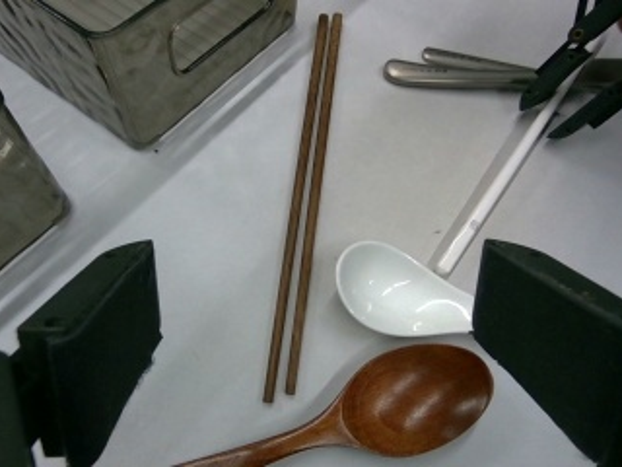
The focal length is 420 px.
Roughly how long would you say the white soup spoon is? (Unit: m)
Best guess, 0.062 m.

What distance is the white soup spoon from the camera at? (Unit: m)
Estimated at 0.197 m.

